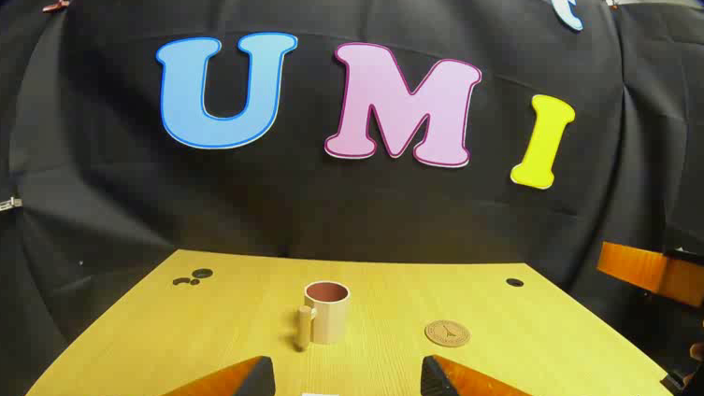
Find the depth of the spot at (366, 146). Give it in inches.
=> around 26.8 inches
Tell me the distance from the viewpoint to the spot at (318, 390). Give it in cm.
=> around 34.0 centimetres
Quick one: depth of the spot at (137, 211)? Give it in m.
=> around 0.662 metres
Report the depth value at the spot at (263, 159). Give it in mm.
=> around 674 millimetres
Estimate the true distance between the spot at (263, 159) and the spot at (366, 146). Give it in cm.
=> around 24.0 centimetres
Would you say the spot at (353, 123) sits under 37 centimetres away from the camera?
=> no
